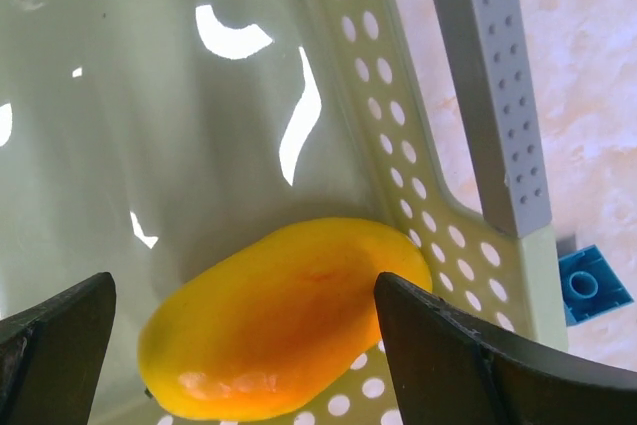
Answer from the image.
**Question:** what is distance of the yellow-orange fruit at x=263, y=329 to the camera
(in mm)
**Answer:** 152 millimeters.

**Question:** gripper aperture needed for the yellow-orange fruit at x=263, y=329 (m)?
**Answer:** roughly 0.061 meters

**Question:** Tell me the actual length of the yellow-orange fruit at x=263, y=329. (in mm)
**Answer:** It measures roughly 116 millimeters.

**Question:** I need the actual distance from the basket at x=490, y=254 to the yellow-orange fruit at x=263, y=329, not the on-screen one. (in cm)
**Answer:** Around 7.8 centimeters.

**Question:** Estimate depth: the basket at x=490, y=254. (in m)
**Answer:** The camera is 0.134 meters from the basket at x=490, y=254.

